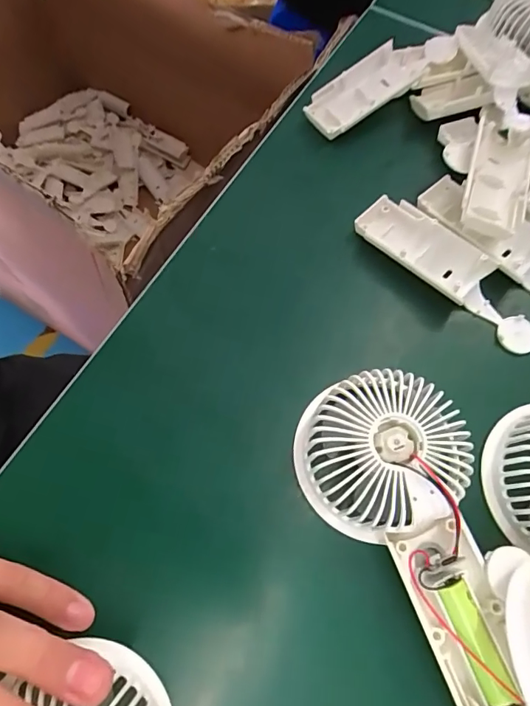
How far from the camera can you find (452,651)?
0.670 feet

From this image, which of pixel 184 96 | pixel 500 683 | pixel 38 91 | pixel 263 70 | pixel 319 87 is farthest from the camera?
pixel 38 91

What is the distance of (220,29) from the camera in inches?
21.58

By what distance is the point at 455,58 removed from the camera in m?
0.363

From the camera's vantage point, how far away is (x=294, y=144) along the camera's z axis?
0.340 m

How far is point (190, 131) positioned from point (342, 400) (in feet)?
2.523

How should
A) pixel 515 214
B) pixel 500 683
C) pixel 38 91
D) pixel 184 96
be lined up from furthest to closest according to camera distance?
1. pixel 38 91
2. pixel 184 96
3. pixel 515 214
4. pixel 500 683

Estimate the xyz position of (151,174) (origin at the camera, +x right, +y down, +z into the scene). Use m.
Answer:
(-0.226, -0.357, 0.908)

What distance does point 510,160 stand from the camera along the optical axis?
1.018 ft

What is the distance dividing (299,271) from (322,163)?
0.084 metres

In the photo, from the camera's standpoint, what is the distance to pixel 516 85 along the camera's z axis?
0.328m

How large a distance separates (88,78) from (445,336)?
872 mm

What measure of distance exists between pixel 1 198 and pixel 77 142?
53.7cm

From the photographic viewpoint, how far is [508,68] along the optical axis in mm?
322

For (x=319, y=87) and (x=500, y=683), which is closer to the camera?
(x=500, y=683)

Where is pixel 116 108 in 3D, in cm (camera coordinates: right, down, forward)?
(-30.0, -49.3, 91.7)

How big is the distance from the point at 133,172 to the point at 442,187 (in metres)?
0.742

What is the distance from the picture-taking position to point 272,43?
1.698 ft

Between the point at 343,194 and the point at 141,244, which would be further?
the point at 141,244

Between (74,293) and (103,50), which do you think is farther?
(103,50)

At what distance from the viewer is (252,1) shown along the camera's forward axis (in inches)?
42.29

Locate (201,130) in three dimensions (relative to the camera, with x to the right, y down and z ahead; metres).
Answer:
(-0.114, -0.398, 0.813)

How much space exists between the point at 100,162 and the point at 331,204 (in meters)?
0.765
